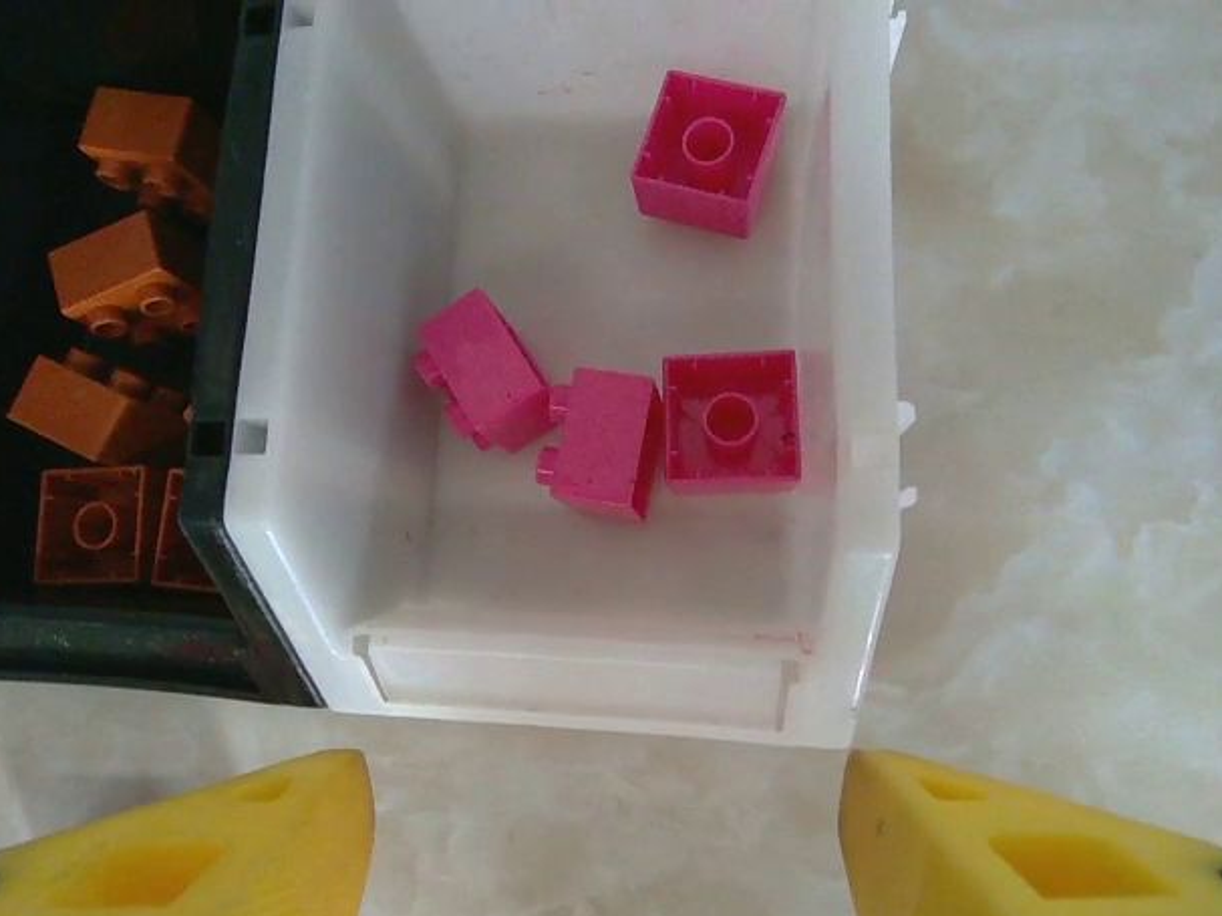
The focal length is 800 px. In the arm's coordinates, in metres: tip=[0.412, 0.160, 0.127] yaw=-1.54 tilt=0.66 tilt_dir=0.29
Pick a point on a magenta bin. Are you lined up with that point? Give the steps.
Magenta bin: at (564, 675)
Spot straight below the gripper: (676, 721)
Offset right in the image ≈ -0.023 m
Offset up in the image ≈ 0.010 m
Image right, in the arm's axes = (cos(yaw), sin(yaw)) = (cos(-1.54), sin(-1.54)) = (0.031, -1.000)
Image up, in the arm's axes = (-sin(yaw), cos(yaw)) = (1.000, 0.031)
Move = offset right · image right + offset up · image up = -0.023 · (0.031, -1.000) + 0.010 · (1.000, 0.031) = (0.009, 0.023) m
New position = tip + move = (0.412, 0.160) + (0.009, 0.023) = (0.421, 0.183) m
Distance to move = √(0.009² + 0.023²) = 0.025 m
Lined up (within 0.02 m)? 0.025 ≥ 0.02, so no
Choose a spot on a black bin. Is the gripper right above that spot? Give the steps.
Black bin: at (79, 645)
Spot straight below the gripper: (676, 721)
Offset right in the image ≈ -0.146 m
Offset up in the image ≈ 0.016 m
Image right, in the arm's axes = (cos(yaw), sin(yaw)) = (cos(-1.54), sin(-1.54)) = (0.031, -1.000)
Image up, in the arm's axes = (-sin(yaw), cos(yaw)) = (1.000, 0.031)
Move = offset right · image right + offset up · image up = -0.146 · (0.031, -1.000) + 0.016 · (1.000, 0.031) = (0.011, 0.146) m
New position = tip + move = (0.412, 0.160) + (0.011, 0.146) = (0.423, 0.306) m
Distance to move = √(0.011² + 0.146²) = 0.146 m
Lined up (within 0.02 m)? 0.146 ≥ 0.02, so no
